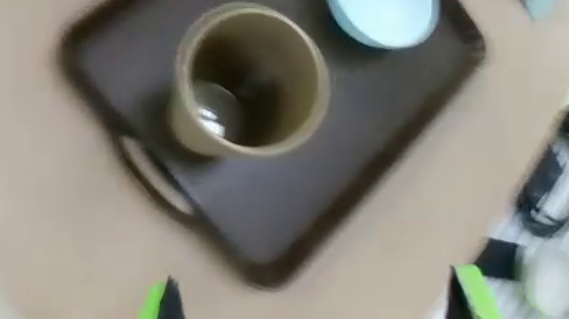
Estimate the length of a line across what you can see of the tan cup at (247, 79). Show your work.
Real size ≈ 9.3 cm
Endpoints: (173, 79), (328, 79)
Apparent size = 328 - 173 = 155 px
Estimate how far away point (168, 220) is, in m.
0.411
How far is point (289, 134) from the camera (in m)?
0.303
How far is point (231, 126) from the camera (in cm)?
43.6
